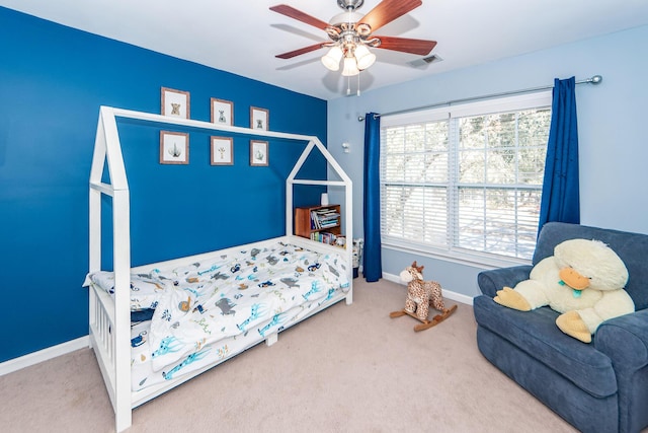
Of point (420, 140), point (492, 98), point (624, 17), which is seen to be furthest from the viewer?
point (420, 140)

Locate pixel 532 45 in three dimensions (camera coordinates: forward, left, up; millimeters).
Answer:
(2516, -1729, 1422)

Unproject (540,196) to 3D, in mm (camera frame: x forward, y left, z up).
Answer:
(2729, -1948, 183)

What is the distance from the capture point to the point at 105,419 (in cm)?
169

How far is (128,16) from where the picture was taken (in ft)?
6.80

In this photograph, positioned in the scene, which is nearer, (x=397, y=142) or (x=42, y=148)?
(x=42, y=148)

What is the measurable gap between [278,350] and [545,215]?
2.44 metres

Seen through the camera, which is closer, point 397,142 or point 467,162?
point 467,162

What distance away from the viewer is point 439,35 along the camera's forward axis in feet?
7.68

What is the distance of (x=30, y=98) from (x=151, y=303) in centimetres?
166

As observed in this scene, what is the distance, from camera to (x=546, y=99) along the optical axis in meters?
2.59

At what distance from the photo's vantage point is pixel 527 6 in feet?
6.40

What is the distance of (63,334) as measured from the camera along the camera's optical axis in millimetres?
2326

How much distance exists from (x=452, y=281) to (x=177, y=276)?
9.14 ft

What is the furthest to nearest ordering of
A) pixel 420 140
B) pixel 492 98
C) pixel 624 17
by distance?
pixel 420 140 > pixel 492 98 > pixel 624 17

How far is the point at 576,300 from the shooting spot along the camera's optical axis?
1873mm

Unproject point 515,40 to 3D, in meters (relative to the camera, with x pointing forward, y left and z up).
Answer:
(2.42, -1.54, 1.41)

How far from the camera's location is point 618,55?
2.28 m

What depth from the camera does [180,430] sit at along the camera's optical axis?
5.32ft

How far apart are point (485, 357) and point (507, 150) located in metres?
1.87

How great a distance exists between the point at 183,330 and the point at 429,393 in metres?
1.57

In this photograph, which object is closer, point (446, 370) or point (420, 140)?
point (446, 370)

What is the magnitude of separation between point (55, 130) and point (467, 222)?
3.68 metres
